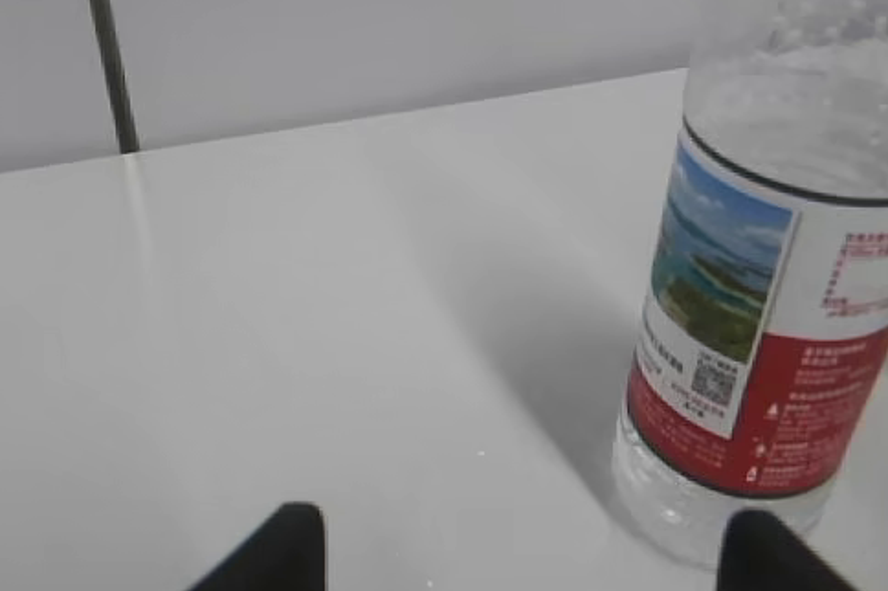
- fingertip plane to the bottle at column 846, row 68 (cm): 7.7
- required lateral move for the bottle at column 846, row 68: right
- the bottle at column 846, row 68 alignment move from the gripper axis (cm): 6.1 to the right; 5.4 up
